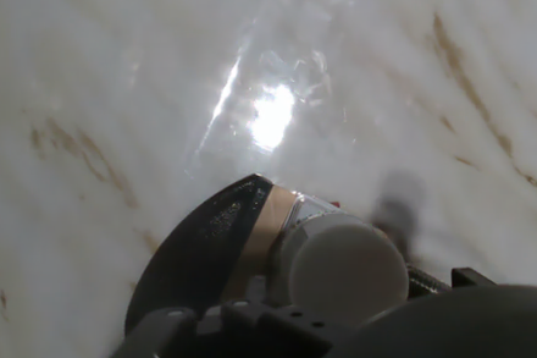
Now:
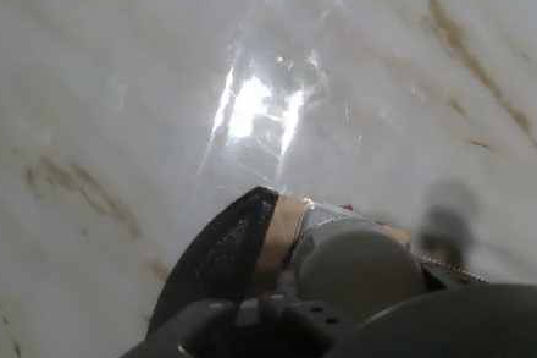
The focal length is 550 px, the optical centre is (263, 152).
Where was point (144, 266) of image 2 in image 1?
[136, 236]
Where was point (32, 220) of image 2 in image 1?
[32, 179]
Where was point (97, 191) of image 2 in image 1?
[98, 159]
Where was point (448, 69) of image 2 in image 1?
[443, 86]
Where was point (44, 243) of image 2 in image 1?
[41, 202]
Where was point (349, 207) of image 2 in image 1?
[337, 203]
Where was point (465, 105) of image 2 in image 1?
[454, 123]
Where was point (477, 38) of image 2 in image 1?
[474, 61]
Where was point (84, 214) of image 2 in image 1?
[83, 179]
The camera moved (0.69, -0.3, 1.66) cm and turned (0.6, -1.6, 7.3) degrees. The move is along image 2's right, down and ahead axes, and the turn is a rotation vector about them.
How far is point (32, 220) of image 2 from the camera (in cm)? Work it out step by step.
Match in image 1: (32, 179)
Lens distortion: small
With the camera's turn undone = (32, 179) rotated by (-0.6, 1.6, -7.3) degrees = (55, 212)
Shift in x = 55 - 32 = 23 px
Pixels from centre = 55 - 263 = -208 px
Depth = (focal length · move right - pixels from centre · move ahead) / shift = (550 · 0.69 - (-208) · 1.66) / 23 = (379.5 - (-345.28)) / 23 = 724.78 / 23 = 31.5 cm
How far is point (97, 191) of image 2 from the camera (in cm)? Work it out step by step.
Match in image 1: (98, 159)
Lens distortion: small
With the camera's turn undone = (98, 159) rotated by (-0.6, 1.6, -7.3) degrees = (117, 184)
Shift in x = 117 - 97 = 20 px
Pixels from centre = 117 - 263 = -146 px
Depth = (focal length · move right - pixels from centre · move ahead) / shift = (550 · 0.69 - (-146) · 1.66) / 20 = (379.5 - (-242.36)) / 20 = 621.86 / 20 = 31.1 cm
